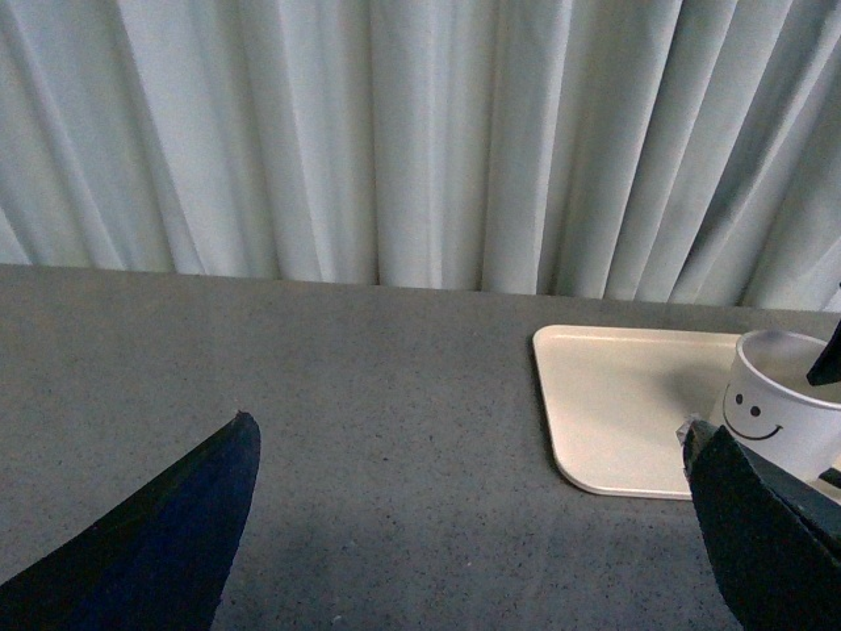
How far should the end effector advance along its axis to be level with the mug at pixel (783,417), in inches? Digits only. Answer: 7.6
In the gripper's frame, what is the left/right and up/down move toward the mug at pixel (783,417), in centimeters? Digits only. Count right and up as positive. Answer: +23.6, -16.0
